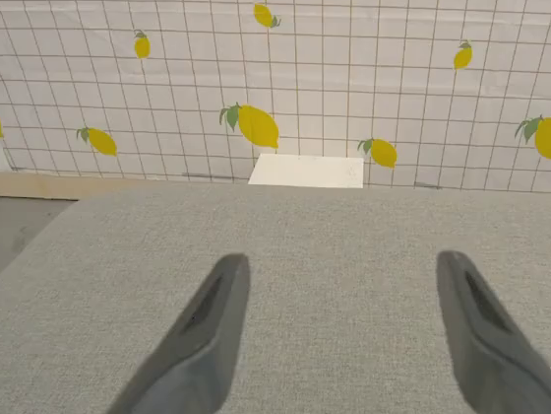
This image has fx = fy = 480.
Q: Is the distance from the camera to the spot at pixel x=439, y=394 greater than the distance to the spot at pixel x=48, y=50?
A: No
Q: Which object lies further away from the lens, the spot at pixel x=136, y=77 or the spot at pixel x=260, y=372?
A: The spot at pixel x=136, y=77
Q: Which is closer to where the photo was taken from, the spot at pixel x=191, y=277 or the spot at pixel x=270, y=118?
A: The spot at pixel x=191, y=277
